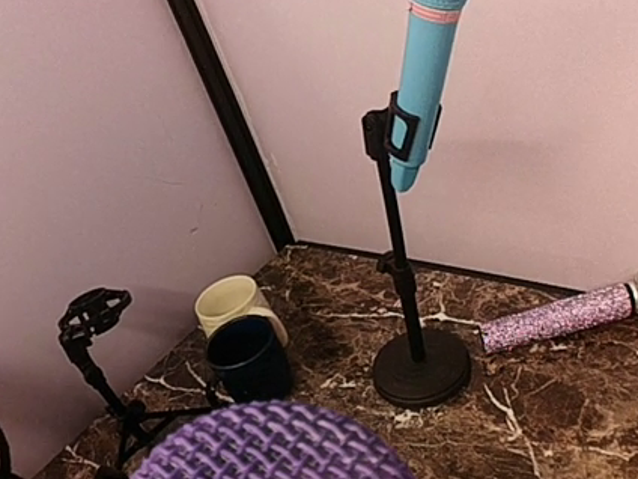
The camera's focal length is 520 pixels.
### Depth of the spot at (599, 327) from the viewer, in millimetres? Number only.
535

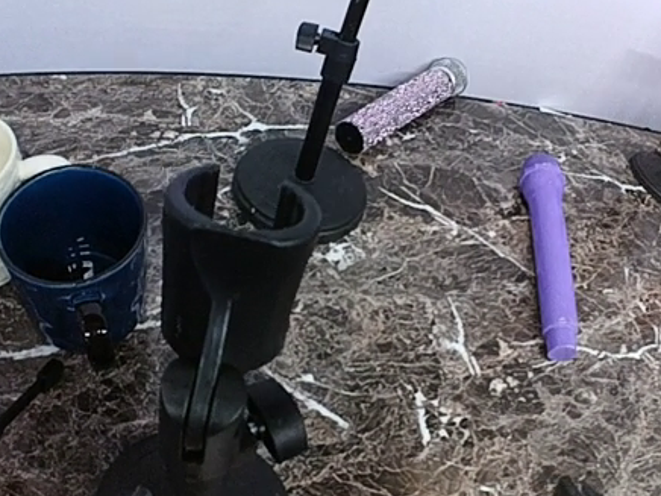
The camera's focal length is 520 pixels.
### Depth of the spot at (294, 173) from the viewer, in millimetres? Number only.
430

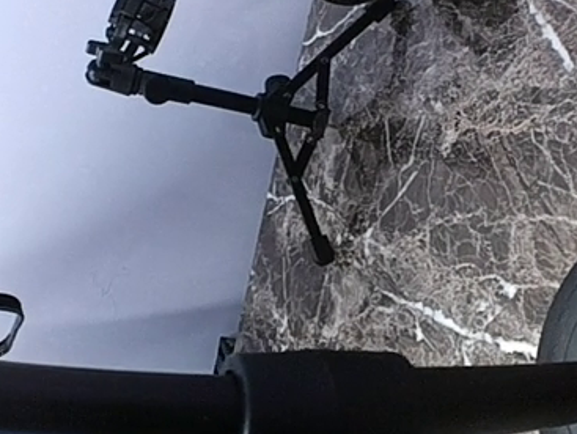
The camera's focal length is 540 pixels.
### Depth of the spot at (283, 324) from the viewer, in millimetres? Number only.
466

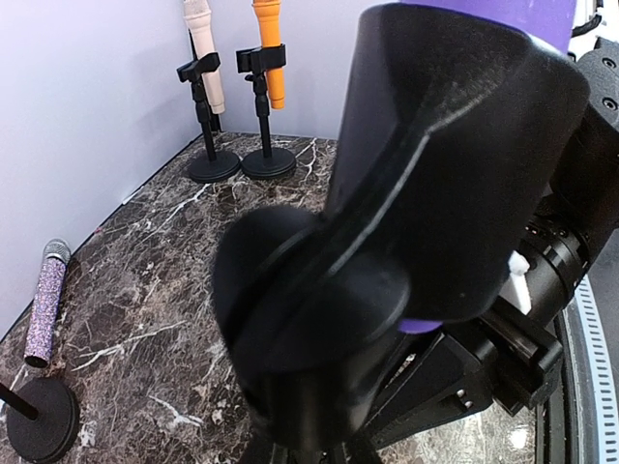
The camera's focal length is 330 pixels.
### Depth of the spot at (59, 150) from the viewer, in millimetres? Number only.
447

